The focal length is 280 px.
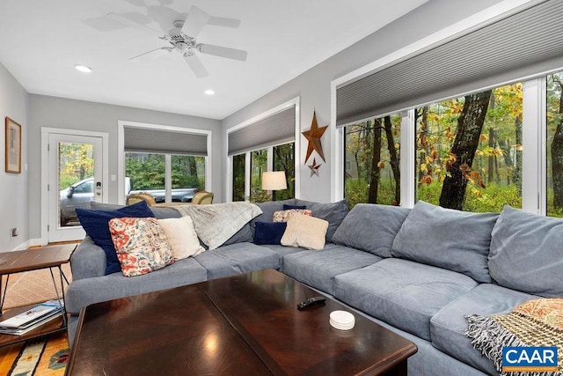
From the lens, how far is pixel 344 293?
1.78m

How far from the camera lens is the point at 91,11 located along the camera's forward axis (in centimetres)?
255

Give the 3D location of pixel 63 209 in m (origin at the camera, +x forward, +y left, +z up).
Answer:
(5.07, 3.93, -0.38)

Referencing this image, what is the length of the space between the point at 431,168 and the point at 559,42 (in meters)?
1.17

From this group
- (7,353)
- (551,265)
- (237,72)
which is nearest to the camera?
(551,265)

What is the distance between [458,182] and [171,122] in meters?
5.49

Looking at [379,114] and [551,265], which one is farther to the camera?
[379,114]

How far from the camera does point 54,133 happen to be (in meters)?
4.95

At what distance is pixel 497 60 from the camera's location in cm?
200

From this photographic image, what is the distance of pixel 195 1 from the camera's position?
2.42m

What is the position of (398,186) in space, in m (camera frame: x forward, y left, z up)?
(2.86, -1.19, 0.02)

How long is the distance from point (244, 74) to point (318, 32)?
1.41m

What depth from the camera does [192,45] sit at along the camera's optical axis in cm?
294

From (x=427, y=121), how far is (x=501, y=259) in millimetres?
1448

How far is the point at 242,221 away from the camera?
289 cm

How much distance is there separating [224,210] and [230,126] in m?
3.77

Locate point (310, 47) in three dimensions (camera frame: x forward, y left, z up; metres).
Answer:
(3.26, -0.33, 1.63)

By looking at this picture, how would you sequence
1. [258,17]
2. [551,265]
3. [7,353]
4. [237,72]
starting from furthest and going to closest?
[237,72] → [258,17] → [7,353] → [551,265]

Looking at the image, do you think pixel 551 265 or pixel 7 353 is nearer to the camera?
pixel 551 265

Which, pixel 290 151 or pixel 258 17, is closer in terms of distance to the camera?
pixel 258 17

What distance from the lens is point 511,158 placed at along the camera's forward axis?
206 centimetres

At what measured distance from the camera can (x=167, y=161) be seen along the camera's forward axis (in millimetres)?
6086

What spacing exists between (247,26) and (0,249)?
4.06 m
